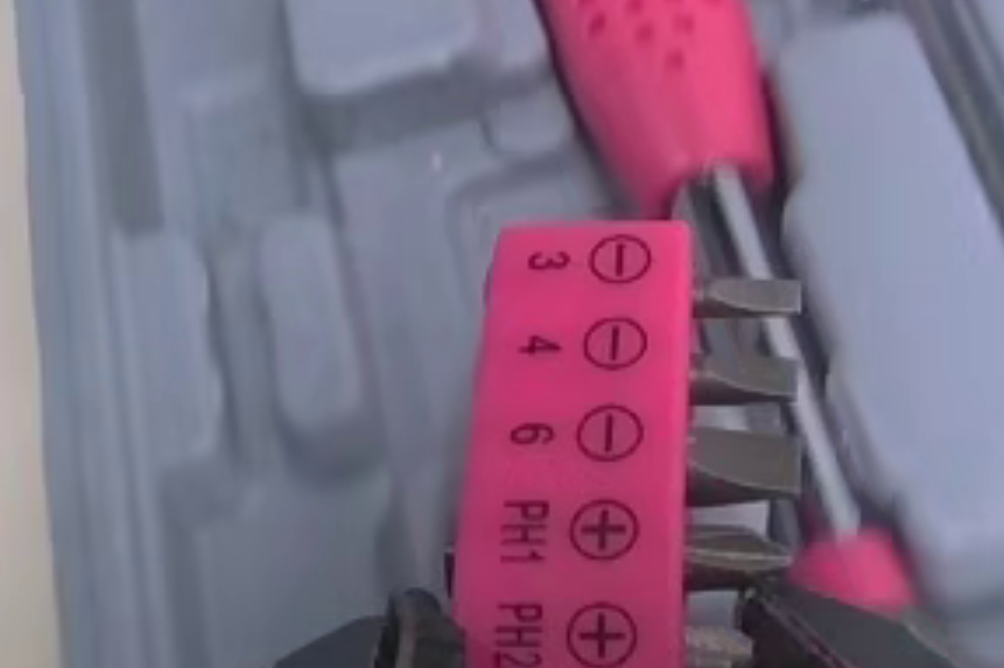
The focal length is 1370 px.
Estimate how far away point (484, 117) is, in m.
0.16
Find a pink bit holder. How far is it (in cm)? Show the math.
Location: (596, 487)
Endpoints: (457, 534), (688, 537)
Span in pixels = sqrt((688 - 457)**2 + (537 - 534)**2) = 231 px
True span ~ 1.7 cm
Distance from the camera = focal length * true span / span in pixels = 1370 * 1.7 / 231 = 10.1 cm
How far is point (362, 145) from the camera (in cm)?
16.2
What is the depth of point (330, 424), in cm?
14.6
